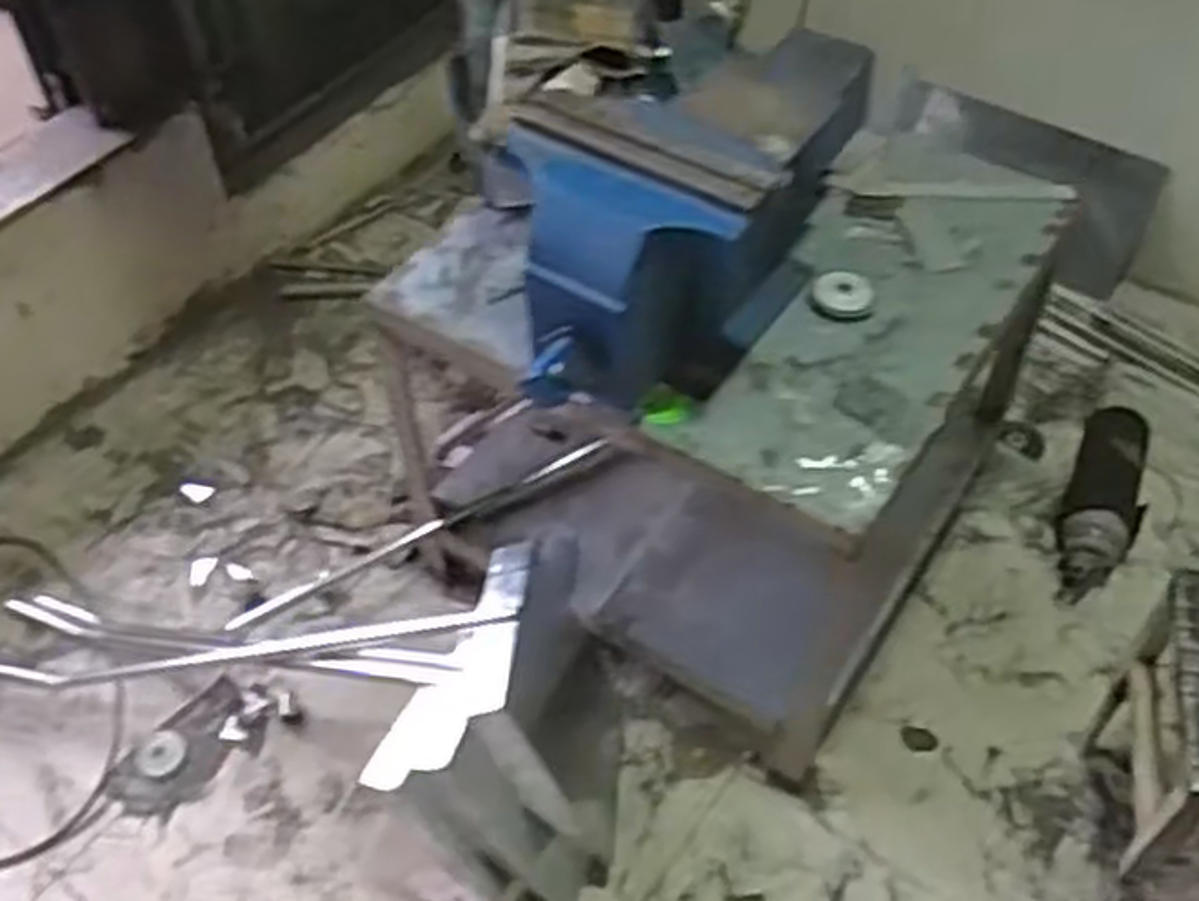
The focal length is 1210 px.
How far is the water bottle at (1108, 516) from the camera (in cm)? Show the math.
Edge pixels: (1133, 409), (1073, 602)
Physical size ≈ 30.2 cm
Apparent size = √((1133 - 1073)² + (602 - 409)²) = 202 px
Distance = focal length · physical size / apparent size = 1210 · 30.2 / 202 = 180.9 cm
